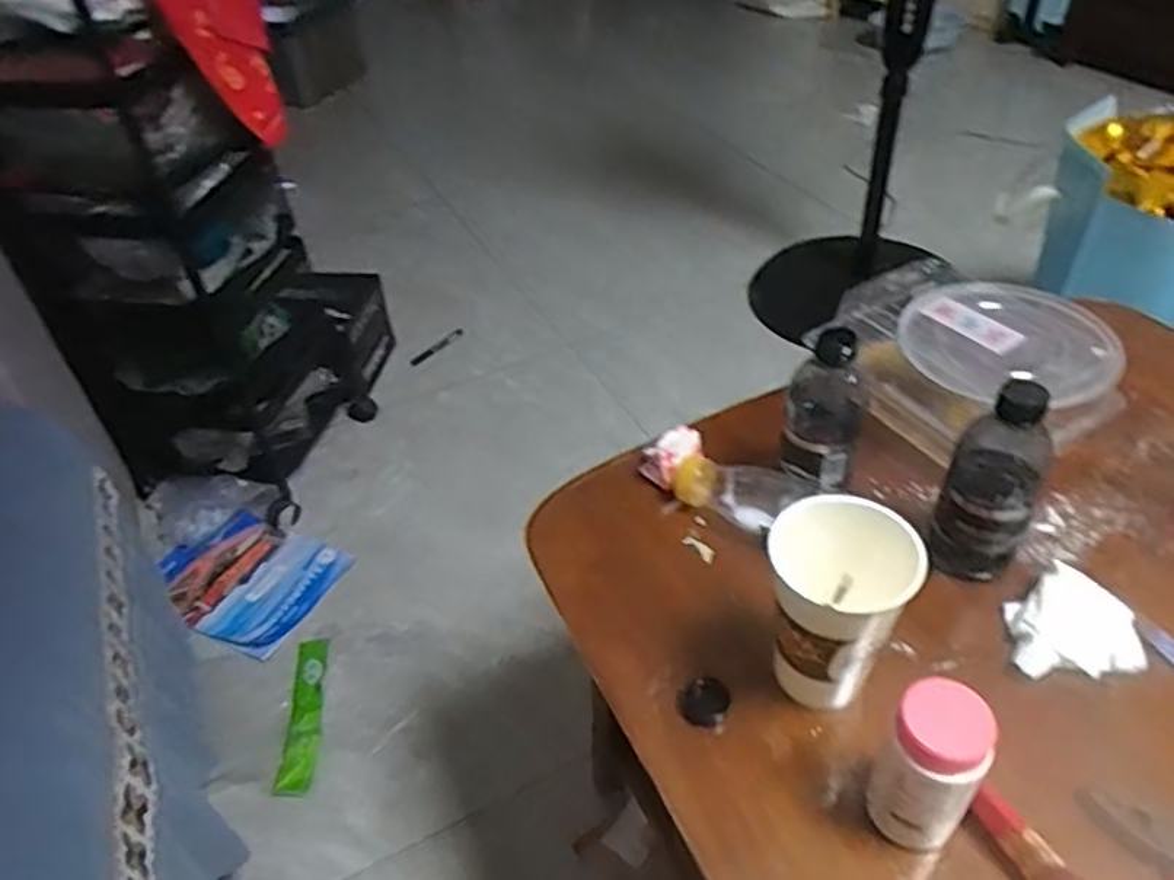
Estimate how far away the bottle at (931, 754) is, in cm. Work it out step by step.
Endpoints: (965, 684), (899, 845)
Real size: about 9.8 cm
Size in the image = sqrt((965 - 899)^2 + (845 - 684)^2) = 174 px
Focal length: about 830 px
Distance = focal length * real size / size in the image = 830 * 9.8 / 174 = 46.7 cm
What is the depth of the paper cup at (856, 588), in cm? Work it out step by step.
Endpoints: (841, 493), (841, 709)
Real size: about 13.9 cm
Size in the image = 709 - 493 = 216 px
Distance = focal length * real size / size in the image = 830 * 13.9 / 216 = 53.4 cm
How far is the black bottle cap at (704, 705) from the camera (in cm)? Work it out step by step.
Endpoints: (678, 702), (731, 702)
Real size: about 3.6 cm
Size in the image = 731 - 678 = 53 px
Distance = focal length * real size / size in the image = 830 * 3.6 / 53 = 56.4 cm
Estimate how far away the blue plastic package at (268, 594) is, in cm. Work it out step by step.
Endpoints: (300, 535), (205, 636)
Real size: about 21.3 cm
Size in the image = sqrt((300 - 205)^2 + (636 - 535)^2) = 139 px
Distance = focal length * real size / size in the image = 830 * 21.3 / 139 = 127.2 cm
